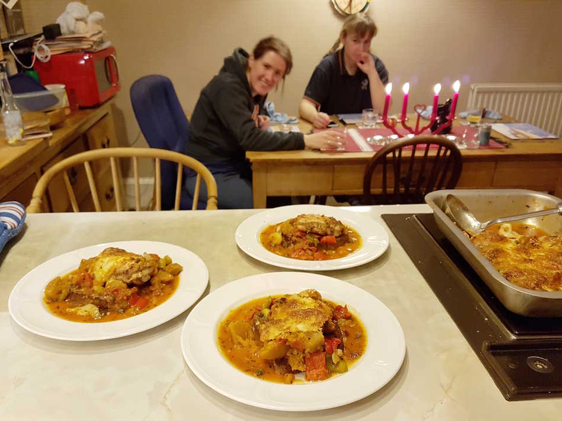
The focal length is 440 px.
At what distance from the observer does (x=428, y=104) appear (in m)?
3.84

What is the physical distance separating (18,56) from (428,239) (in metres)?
2.58

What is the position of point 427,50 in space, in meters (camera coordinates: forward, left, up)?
(3.70, -1.24, 1.35)

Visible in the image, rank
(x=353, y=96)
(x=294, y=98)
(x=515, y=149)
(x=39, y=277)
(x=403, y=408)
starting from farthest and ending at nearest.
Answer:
(x=294, y=98)
(x=353, y=96)
(x=515, y=149)
(x=39, y=277)
(x=403, y=408)

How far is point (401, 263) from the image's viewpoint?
3.56ft

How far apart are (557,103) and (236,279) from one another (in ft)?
13.6

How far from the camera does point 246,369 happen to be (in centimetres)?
74

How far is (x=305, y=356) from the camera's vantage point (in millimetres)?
740

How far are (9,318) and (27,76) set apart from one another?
199 cm

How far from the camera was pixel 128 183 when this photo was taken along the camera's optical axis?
3991 millimetres

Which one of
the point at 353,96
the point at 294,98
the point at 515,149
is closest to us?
the point at 515,149

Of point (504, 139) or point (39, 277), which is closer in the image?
point (39, 277)

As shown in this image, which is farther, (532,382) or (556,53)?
(556,53)

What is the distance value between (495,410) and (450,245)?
0.51 meters

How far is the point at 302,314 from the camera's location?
776 mm

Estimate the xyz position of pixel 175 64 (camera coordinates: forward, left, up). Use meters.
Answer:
(3.62, 0.88, 1.21)

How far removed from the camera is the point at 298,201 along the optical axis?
9.99ft

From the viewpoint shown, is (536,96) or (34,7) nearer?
(34,7)

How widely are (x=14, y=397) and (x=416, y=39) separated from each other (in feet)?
12.3

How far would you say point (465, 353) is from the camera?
2.61 ft

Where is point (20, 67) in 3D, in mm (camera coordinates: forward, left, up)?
(2612, 1557, 854)

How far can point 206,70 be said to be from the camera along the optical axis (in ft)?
12.0

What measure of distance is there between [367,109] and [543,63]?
7.03ft
